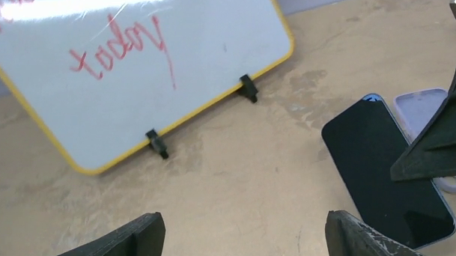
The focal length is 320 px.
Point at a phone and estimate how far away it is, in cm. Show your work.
Location: (402, 207)
Edges: (343, 111), (425, 245)
Size in pixels = √((425 − 343)² + (245 − 111)²) = 157 px
True size ≈ 14.5 cm
Distance from the camera = focal length × true size ÷ size in pixels = 320 × 14.5 ÷ 157 = 29.6 cm
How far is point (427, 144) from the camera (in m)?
0.267
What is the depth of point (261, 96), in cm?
47.4
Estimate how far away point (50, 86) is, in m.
0.363
